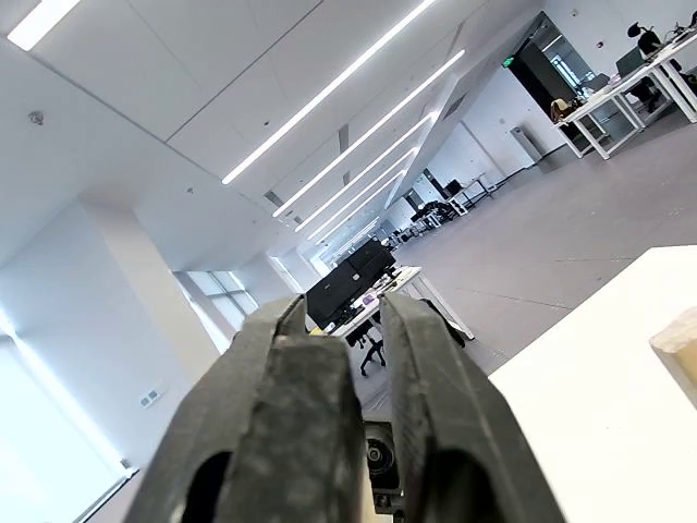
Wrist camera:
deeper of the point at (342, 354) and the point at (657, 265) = the point at (657, 265)
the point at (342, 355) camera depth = 2.5 inches
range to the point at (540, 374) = 22.9 inches
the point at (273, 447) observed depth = 2.0 inches
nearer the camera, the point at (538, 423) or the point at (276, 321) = the point at (276, 321)
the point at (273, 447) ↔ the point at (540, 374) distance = 25.7 inches
